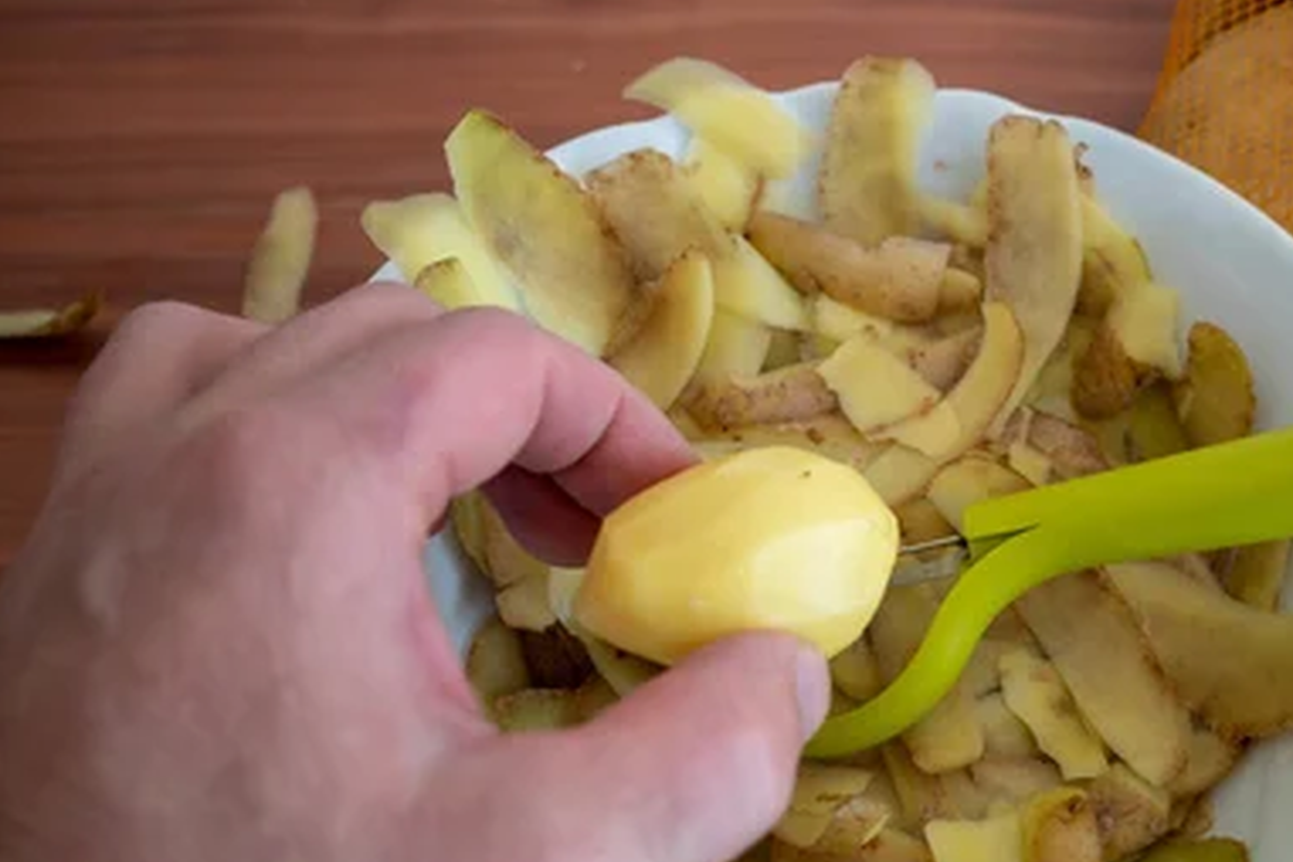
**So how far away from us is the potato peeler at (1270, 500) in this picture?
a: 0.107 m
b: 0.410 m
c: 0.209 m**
b: 0.410 m

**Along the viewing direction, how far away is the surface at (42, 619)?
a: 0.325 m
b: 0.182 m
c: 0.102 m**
a: 0.325 m

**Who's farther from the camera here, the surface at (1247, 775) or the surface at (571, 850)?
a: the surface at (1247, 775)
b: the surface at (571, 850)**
a: the surface at (1247, 775)

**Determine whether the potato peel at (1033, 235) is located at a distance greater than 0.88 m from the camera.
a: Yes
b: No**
b: No

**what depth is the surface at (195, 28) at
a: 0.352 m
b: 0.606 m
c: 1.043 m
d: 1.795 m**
b: 0.606 m

